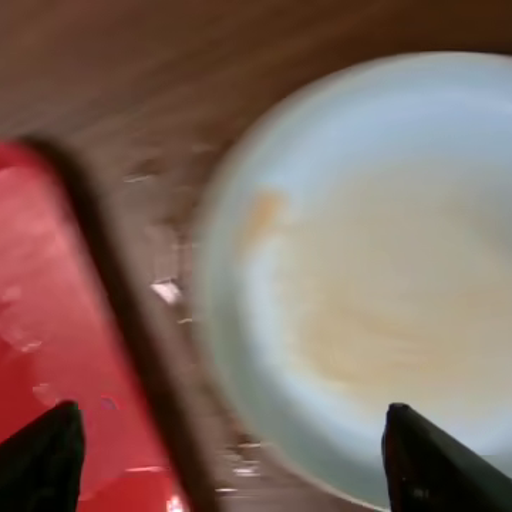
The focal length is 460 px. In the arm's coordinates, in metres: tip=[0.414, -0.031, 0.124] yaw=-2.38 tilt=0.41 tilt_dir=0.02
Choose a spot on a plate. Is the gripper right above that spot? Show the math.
Plate: at (437, 270)
Going straight down, the gripper lands at: (320, 289)
Error right in the picture ≈ 0.050 m
Error up in the picture ≈ 0.012 m
Picture right, in the arm's axes = (cos(yaw), sin(yaw)) = (cos(-2.38), sin(-2.38)) = (-0.724, -0.690)
Picture up, in the arm's axes = (-sin(yaw), cos(yaw)) = (0.690, -0.724)
Move = error right × picture right + error up × picture up = 0.050 × (-0.724, -0.690) + 0.012 × (0.690, -0.724) = (-0.028, -0.043) m
New position = tip + move = (0.414, -0.031) + (-0.028, -0.043) = (0.386, -0.074) m
Distance to move = √((-0.028)² + (-0.043)²) = 0.051 m
Lined up (within 0.02 m)? 0.051 ≥ 0.02, so no
